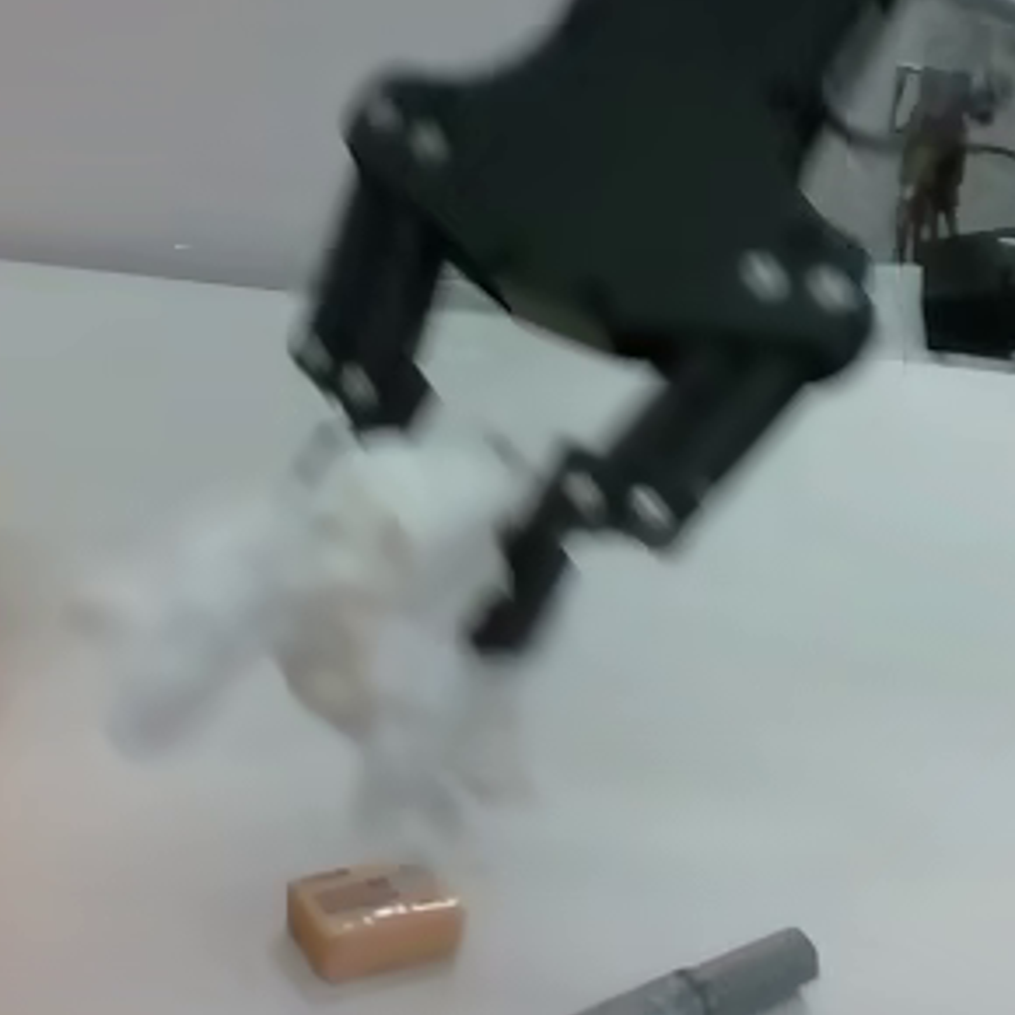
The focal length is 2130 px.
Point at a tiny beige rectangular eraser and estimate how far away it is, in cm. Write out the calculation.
Position in the image: (365, 922)
Edges: (291, 937), (455, 899)
Apparent size = √((455 - 291)² + (937 - 899)²) = 168 px
Real size ≈ 3.5 cm
Depth = focal length × real size / apparent size = 2130 × 3.5 / 168 = 44.4 cm
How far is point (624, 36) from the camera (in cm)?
36.1
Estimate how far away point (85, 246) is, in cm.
83.6
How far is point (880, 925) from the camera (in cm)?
47.2
